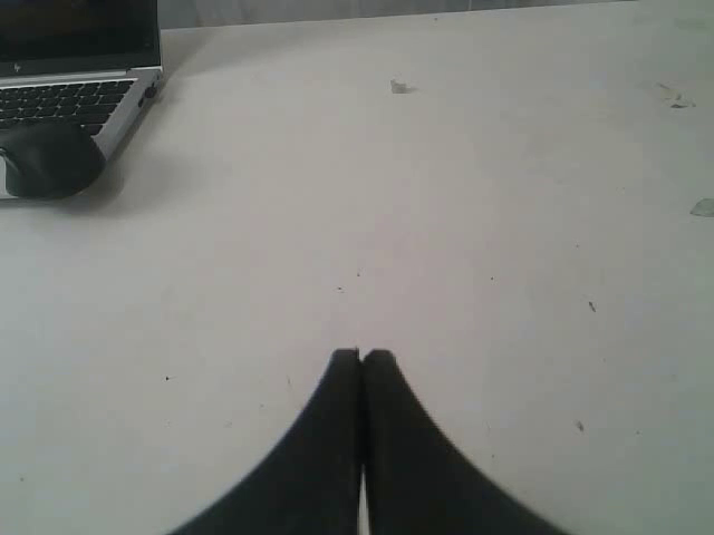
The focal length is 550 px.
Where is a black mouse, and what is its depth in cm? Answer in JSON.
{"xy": [56, 161], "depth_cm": 36.3}
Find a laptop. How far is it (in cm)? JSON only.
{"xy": [80, 60], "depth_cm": 53.4}
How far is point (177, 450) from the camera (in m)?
0.25
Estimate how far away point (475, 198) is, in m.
0.38
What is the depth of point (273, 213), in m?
0.38
